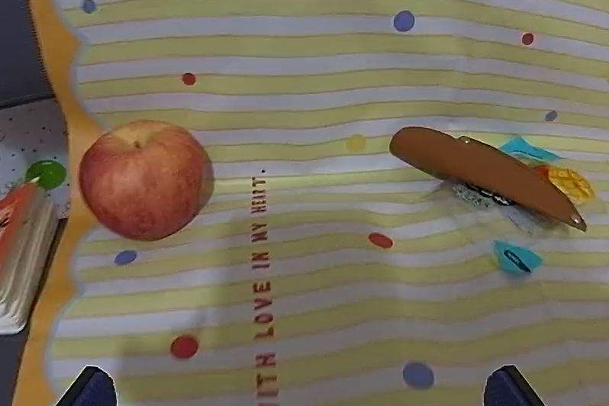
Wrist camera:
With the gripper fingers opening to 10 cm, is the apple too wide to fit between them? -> no
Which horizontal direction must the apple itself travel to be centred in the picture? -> right
